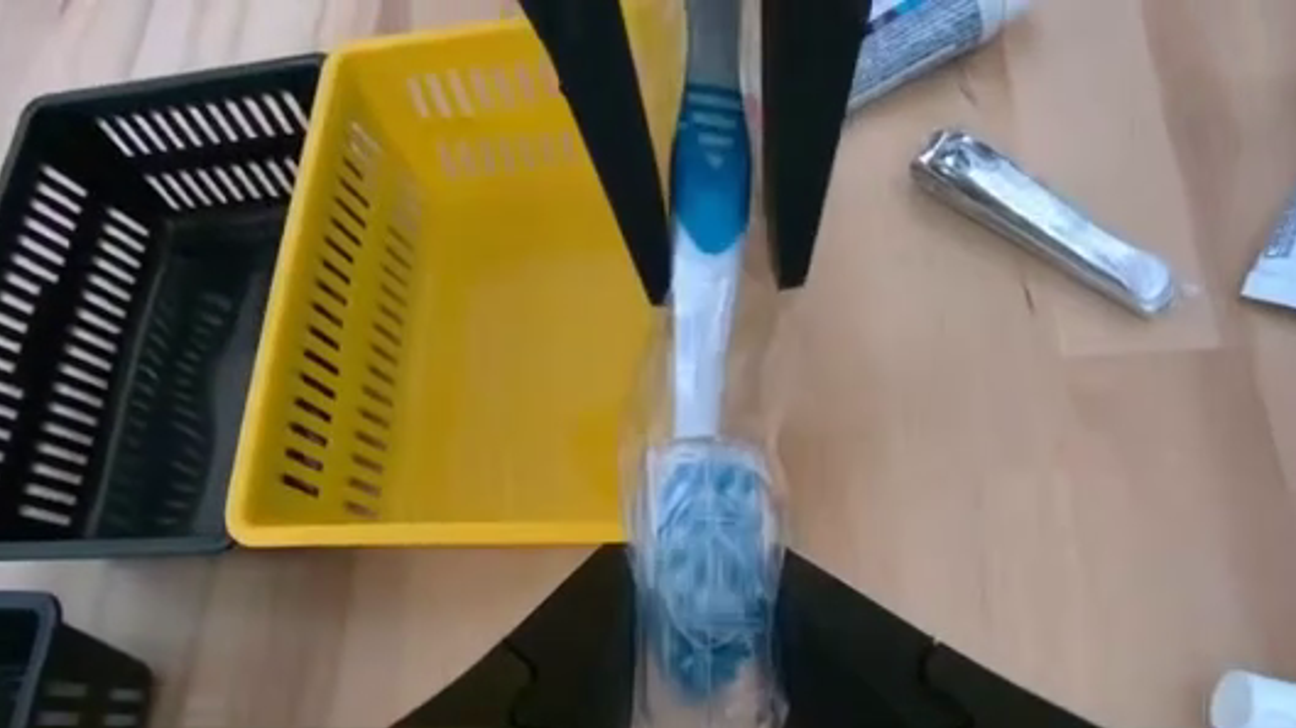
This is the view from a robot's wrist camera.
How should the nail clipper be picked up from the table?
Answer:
Grip it across its narrow sides near the middle so that it doesn't slip or twist.
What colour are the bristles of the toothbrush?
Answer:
The toothbrush bristles are blue.
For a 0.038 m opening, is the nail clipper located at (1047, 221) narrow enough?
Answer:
yep
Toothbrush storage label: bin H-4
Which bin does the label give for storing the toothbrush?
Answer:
Bin H-4
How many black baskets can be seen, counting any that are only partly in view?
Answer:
Two black baskets
